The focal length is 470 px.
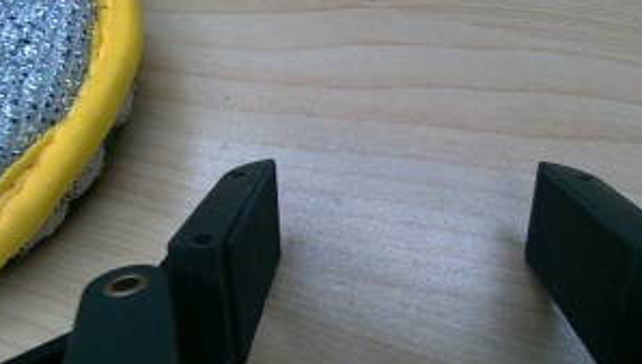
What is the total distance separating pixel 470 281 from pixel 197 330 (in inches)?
2.41

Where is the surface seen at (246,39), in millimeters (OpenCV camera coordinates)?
(-22, -43, 143)

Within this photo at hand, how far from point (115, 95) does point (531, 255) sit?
0.323 feet

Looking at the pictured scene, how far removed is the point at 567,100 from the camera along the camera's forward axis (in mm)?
124

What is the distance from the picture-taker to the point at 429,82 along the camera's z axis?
0.131 metres

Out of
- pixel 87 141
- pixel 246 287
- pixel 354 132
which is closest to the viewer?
pixel 246 287

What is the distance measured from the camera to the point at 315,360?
98mm

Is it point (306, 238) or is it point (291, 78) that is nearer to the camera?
point (306, 238)

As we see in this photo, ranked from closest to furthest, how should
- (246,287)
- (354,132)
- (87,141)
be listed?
(246,287)
(87,141)
(354,132)

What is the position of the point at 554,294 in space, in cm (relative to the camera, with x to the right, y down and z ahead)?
(4.4, 2.1, 8.4)

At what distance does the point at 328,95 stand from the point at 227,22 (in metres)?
0.043

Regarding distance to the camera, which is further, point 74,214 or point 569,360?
point 74,214

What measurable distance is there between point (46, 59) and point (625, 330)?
120 mm

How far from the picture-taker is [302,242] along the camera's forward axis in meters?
0.111

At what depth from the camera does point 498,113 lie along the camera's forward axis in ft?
0.407

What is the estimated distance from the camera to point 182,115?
0.131 m

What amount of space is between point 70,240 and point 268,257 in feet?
0.187

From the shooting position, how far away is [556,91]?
12.6 cm

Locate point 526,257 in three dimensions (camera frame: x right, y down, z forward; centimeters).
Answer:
(4.7, 1.7, 10.4)

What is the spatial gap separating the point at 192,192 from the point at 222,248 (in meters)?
0.055

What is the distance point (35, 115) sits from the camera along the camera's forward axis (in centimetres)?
9.9

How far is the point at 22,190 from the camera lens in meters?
0.094
